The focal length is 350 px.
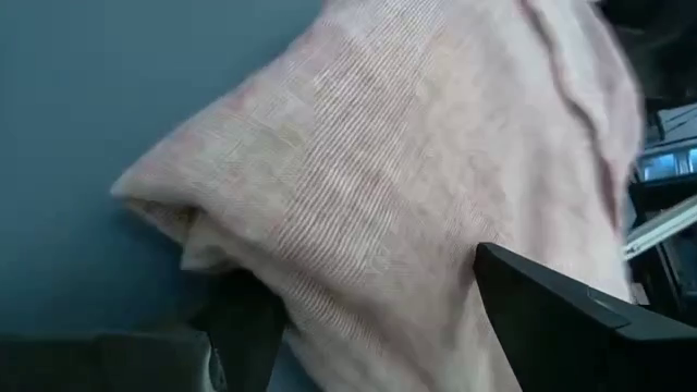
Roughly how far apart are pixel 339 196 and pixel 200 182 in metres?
0.031

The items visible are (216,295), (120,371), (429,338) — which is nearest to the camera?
(120,371)

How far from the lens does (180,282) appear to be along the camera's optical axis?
0.308ft

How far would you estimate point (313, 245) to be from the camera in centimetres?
7.9

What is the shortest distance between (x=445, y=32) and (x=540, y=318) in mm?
99

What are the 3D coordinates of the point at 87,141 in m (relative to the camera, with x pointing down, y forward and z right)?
(-0.014, 0.086, -0.065)

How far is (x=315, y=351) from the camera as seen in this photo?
9.5 cm

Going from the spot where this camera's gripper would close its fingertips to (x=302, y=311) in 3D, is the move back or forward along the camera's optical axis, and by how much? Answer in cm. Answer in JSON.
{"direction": "back", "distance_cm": 2.5}

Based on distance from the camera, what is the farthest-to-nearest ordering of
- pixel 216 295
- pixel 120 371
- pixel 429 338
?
pixel 429 338 → pixel 216 295 → pixel 120 371

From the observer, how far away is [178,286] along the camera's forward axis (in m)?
0.094

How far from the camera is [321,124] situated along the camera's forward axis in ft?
0.281

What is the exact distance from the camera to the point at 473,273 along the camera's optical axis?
0.359ft

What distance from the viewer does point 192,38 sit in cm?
10.9

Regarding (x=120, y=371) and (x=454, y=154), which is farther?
(x=454, y=154)

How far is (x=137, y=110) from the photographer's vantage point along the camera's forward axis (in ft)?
0.311

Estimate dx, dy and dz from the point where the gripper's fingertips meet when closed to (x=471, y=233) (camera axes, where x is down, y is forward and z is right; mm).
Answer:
(-8, 3, 28)

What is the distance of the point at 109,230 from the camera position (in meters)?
0.086

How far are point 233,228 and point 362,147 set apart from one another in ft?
0.125

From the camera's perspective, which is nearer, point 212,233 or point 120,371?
point 120,371

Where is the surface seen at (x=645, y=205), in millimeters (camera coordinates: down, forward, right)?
(9, 510, 430)

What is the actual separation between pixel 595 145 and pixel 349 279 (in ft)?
0.560

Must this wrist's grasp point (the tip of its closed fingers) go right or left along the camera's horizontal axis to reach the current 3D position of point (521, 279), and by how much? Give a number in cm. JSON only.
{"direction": "right", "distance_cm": 3.0}

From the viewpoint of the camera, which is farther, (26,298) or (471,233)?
(471,233)

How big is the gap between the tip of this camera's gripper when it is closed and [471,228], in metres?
0.030

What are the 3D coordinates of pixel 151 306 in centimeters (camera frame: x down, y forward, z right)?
(2.7, 8.8, -5.1)

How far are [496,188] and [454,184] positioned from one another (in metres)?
0.025

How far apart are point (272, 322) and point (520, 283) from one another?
0.197 ft
